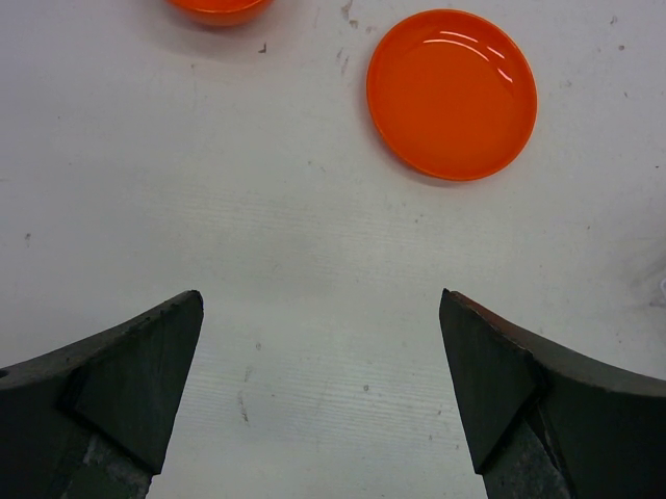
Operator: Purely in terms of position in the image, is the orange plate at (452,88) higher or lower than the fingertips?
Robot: higher
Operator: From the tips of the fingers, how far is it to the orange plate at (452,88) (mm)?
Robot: 286
